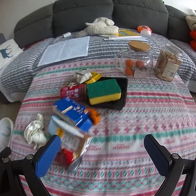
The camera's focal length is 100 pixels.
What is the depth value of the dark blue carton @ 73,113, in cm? around 24.4 centimeters
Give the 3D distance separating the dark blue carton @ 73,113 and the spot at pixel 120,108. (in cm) around 12.6 centimeters
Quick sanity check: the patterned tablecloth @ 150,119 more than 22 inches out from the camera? nope
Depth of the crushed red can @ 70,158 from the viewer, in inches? around 6.9 inches
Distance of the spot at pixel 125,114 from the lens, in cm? around 27.7 centimeters
